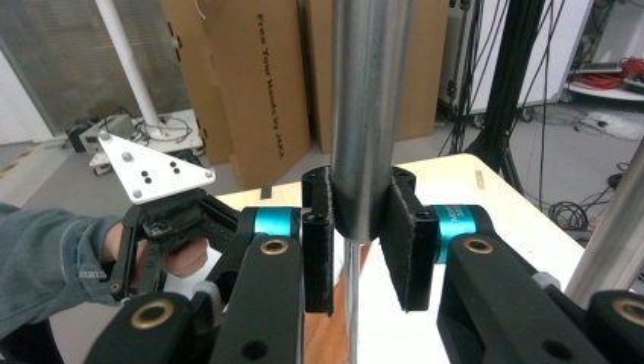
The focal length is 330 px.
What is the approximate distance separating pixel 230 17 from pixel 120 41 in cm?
103.8

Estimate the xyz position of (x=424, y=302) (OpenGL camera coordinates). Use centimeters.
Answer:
(2.6, -3.1, -8.3)

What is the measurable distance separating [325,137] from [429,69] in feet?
2.283

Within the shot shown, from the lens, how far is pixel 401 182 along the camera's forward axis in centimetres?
9.5

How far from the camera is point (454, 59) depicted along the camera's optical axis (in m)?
1.998

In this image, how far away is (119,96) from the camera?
7.909 ft

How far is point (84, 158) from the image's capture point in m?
2.182

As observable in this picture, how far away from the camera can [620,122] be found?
81.77 inches

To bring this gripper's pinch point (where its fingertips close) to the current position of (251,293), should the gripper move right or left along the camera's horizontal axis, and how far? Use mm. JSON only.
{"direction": "left", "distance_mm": 21}

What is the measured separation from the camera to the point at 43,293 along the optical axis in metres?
0.350

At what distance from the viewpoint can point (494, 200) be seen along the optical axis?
1.884 ft

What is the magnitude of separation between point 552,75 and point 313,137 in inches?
64.05

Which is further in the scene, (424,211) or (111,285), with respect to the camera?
(111,285)

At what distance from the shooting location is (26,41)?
2.112 meters

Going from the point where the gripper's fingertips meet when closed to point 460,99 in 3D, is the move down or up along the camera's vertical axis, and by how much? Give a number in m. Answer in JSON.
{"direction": "up", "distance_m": 0.318}

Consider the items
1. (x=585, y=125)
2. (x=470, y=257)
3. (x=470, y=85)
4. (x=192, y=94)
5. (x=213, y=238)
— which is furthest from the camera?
(x=585, y=125)

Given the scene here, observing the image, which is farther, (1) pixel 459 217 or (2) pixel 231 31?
(2) pixel 231 31

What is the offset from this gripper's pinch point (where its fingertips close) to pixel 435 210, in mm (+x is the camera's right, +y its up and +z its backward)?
(20, -1, 29)

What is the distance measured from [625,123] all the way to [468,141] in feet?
3.268

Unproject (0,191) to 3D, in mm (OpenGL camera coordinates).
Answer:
(-1838, -63, -1877)

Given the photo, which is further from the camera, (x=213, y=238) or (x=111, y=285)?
(x=213, y=238)

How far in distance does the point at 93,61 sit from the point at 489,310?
9.385 ft

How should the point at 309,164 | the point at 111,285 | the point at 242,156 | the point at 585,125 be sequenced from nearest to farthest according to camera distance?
the point at 111,285
the point at 242,156
the point at 309,164
the point at 585,125

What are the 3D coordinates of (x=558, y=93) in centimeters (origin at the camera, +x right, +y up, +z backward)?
(162.4, 60.4, -225.6)

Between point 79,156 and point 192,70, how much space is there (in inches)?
48.03

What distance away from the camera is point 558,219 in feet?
4.551

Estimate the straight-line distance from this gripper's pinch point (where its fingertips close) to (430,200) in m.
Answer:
0.484
